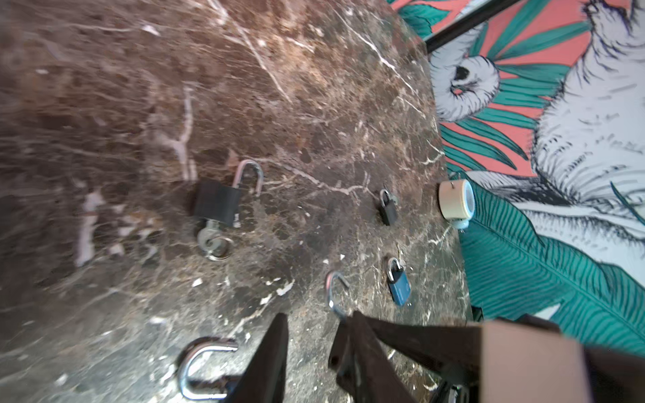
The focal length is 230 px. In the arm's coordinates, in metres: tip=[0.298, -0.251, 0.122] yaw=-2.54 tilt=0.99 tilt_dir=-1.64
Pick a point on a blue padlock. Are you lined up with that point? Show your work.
Blue padlock: pixel (397, 279)
Spot straight below the gripper: (213, 295)
Gap right in the picture ~ 0.258 m
Gap up in the picture ~ -0.006 m (as if seen from straight overhead; perspective puts the point's pixel above the landing spot)
Picture right, in the arm's axes = (cos(yaw), sin(yaw)) = (cos(-2.54), sin(-2.54)) = (-0.824, -0.566)
Picture up, in the arm's axes = (-sin(yaw), cos(yaw)) = (0.566, -0.824)
Move = gap right * picture right + gap up * picture up = 0.258 * (-0.824, -0.566) + (-0.006) * (0.566, -0.824) = (-0.216, -0.141) m
New position = tip + move = (0.298, -0.251) + (-0.216, -0.141) = (0.082, -0.392) m
Length of the move = sqrt((-0.216)**2 + (-0.141)**2) = 0.258 m
Lined up (within 0.02 m)? 0.258 >= 0.02, so no
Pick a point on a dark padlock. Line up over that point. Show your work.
Dark padlock: pixel (388, 205)
Spot straight below the gripper: (213, 295)
Gap right in the picture ~ 0.244 m
Gap up in the picture ~ 0.096 m
Picture right, in the arm's axes = (cos(yaw), sin(yaw)) = (cos(-2.54), sin(-2.54)) = (-0.824, -0.566)
Picture up, in the arm's axes = (-sin(yaw), cos(yaw)) = (0.566, -0.824)
Move = gap right * picture right + gap up * picture up = 0.244 * (-0.824, -0.566) + 0.096 * (0.566, -0.824) = (-0.147, -0.217) m
New position = tip + move = (0.298, -0.251) + (-0.147, -0.217) = (0.151, -0.468) m
Length of the move = sqrt((-0.147)**2 + (-0.217)**2) = 0.262 m
Lined up already (within 0.02 m)? 0.262 >= 0.02, so no
